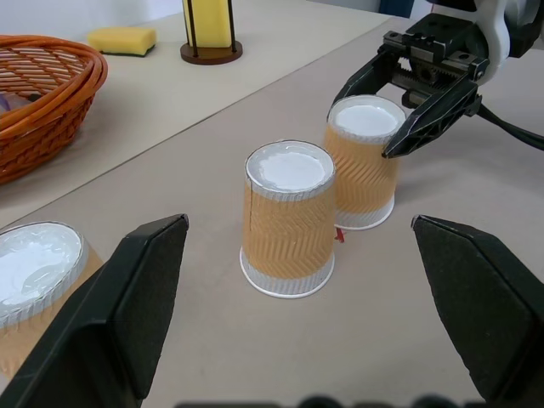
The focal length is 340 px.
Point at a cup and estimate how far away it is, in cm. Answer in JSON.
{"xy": [286, 252], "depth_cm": 19.8}
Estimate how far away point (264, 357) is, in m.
0.195
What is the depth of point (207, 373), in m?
0.189
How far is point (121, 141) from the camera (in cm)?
36.3
